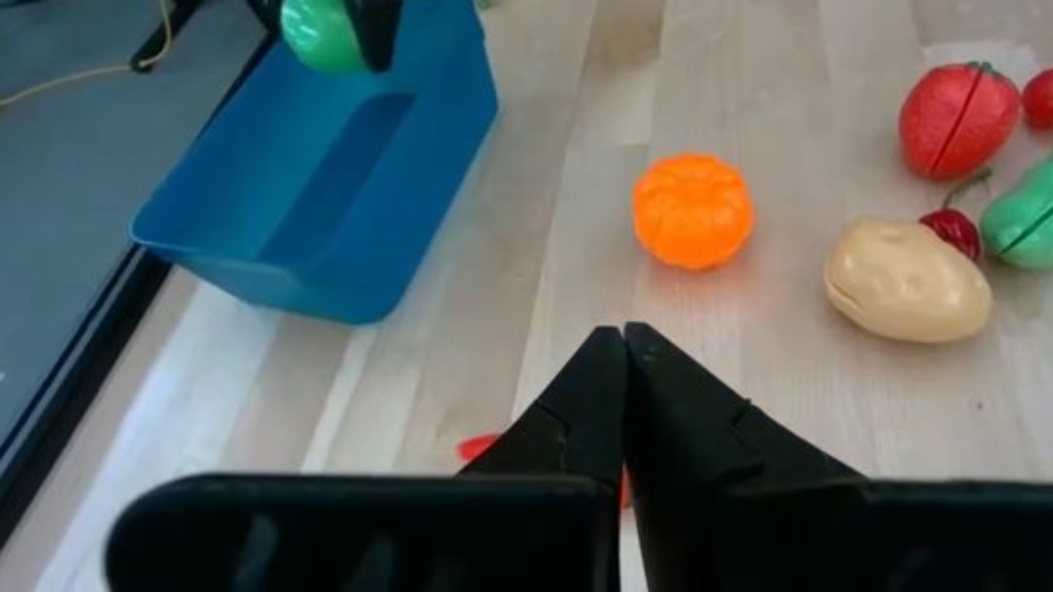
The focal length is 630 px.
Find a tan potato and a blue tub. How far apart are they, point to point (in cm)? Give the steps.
Tan potato: pixel (906, 287), depth ≈ 22.0 cm
Blue tub: pixel (296, 209), depth ≈ 38.5 cm
Offset across the image ≈ 28.7 cm
Depth offset = 38.5 - 22.0 = 16.5 cm
Distance = sqrt(offset across the image^2 + depth offset^2) = sqrt(28.7^2 + 16.5^2) = 33.1 cm
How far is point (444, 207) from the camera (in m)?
0.344
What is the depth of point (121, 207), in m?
1.965
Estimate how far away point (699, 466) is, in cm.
6.3
